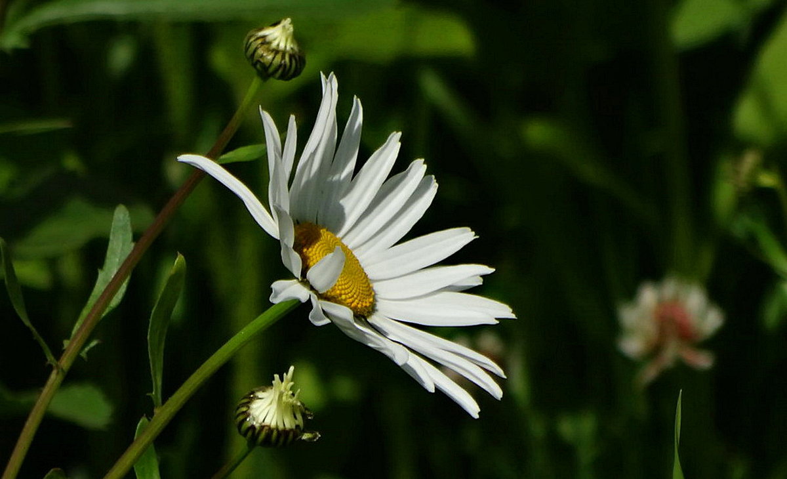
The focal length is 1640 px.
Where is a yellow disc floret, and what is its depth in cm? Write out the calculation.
Pixel: (349, 275)
Edges: (299, 224), (370, 313)
Span in pixels = √((370 − 299)² + (313 − 224)²) = 114 px
Real span ≈ 1.4 cm
Depth = focal length × real span / span in pixels = 1640 × 1.4 / 114 = 20.1 cm
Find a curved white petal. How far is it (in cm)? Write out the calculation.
Pixel: (342, 169)
Edges: (328, 229), (357, 97)
Span in pixels = √((357 − 328)² + (229 − 97)²) = 135 px
Real span ≈ 1.7 cm
Depth = focal length × real span / span in pixels = 1640 × 1.7 / 135 = 20.7 cm
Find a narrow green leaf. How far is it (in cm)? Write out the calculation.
Pixel: (162, 324)
Edges: (154, 405), (178, 254)
Span in pixels = √((178 − 154)² + (405 − 254)²) = 153 px
Real span ≈ 1.8 cm
Depth = focal length × real span / span in pixels = 1640 × 1.8 / 153 = 19.3 cm
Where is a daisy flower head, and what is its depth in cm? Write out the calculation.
Pixel: (369, 249)
Edges: (260, 112), (496, 397)
Span in pixels = √((496 − 260)² + (397 − 112)²) = 370 px
Real span ≈ 4.7 cm
Depth = focal length × real span / span in pixels = 1640 × 4.7 / 370 = 20.8 cm
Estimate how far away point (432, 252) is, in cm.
21.1
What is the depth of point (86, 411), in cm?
24.8
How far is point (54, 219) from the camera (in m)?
0.276
